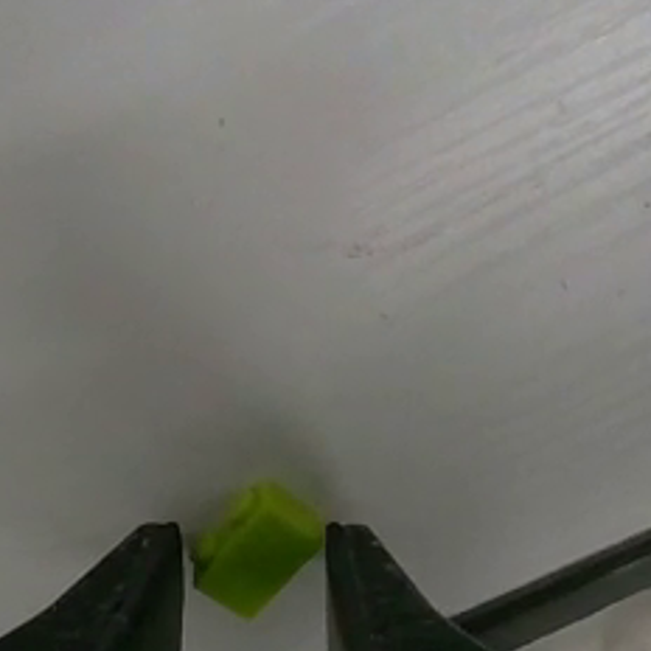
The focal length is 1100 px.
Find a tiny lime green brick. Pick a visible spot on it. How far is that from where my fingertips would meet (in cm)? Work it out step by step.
Where the fingertips would meet: pixel (245, 545), depth ≈ 14.9 cm
Tiny lime green brick: pixel (262, 551), depth ≈ 14.5 cm
Ahead = object depth - fingertip depth = 14.5 - 14.9 = -0.4 cm
Right of the fingertips ≈ 0.2 cm
Down from the fingertips ≈ 0.0 cm
Total distance = √(ahead² + right² + down²) = √((-0.4)² + 0.2² + 0.0²) = 0.4 cm
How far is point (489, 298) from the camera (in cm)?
13.7
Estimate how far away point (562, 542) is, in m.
0.154
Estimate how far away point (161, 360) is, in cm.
13.8
